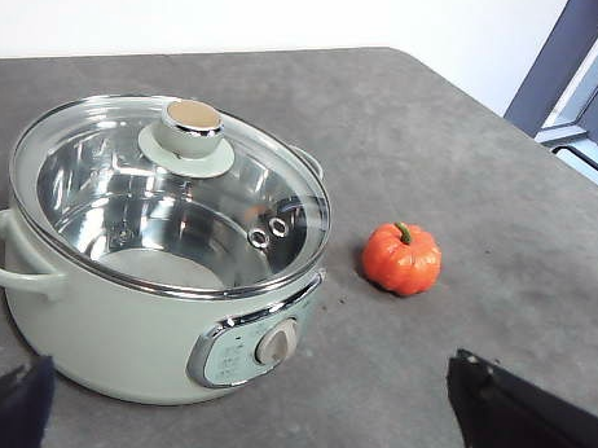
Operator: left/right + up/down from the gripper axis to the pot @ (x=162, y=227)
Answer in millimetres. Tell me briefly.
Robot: It's 87 mm left and 101 mm down.
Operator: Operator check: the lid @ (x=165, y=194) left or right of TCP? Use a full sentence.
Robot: Relative to my fingers, the lid @ (x=165, y=194) is on my left.
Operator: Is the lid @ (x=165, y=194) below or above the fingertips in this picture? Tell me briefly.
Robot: The lid @ (x=165, y=194) appears above the fingertips in the picture.
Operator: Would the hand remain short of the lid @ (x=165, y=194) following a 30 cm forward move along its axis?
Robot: yes
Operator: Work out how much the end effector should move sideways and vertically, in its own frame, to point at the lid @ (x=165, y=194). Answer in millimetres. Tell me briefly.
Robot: Move the gripper 81 mm left and 66 mm down.
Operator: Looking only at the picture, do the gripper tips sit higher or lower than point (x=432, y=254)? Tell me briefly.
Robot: In the picture, the gripper tips appear lower than point (x=432, y=254).
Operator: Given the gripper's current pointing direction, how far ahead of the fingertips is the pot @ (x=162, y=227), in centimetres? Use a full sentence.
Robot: Moving straight along its axis, the tool tip reaches the level of the pot @ (x=162, y=227) after 41.9 cm.
